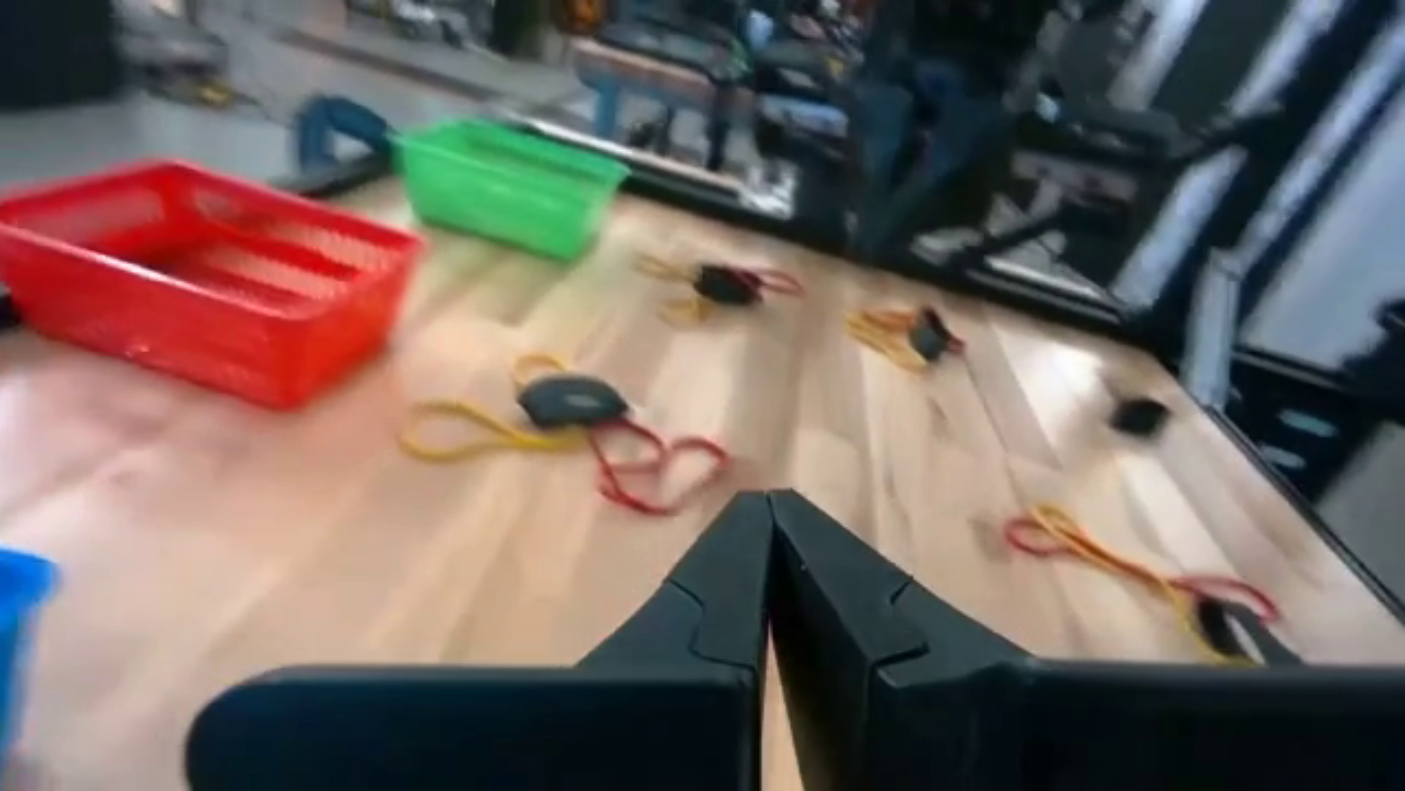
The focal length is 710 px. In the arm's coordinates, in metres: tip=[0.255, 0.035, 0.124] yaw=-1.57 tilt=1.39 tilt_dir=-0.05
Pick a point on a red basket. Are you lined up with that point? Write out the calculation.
Red basket: pixel (227, 244)
Where the gripper would land if it went straight down: below the image
Gap right in the image ≈ -0.251 m
Gap up in the image ≈ 0.285 m
Image right, in the arm's axes = (cos(yaw), sin(yaw)) = (cos(-1.57), sin(-1.57)) = (0.001, -1.000)
Image up, in the arm's axes = (-sin(yaw), cos(yaw)) = (1.000, 0.001)
Move = gap right * image right + gap up * image up = -0.251 * (0.001, -1.000) + 0.285 * (1.000, 0.001) = (0.285, 0.251) m
Goal = tip + move = (0.255, 0.035) + (0.285, 0.251) = (0.540, 0.286) m
Length of the move = sqrt(0.285^2 + 0.251^2) = 0.380 m
Lined up (within 0.02 m)? 0.380 >= 0.02, so no
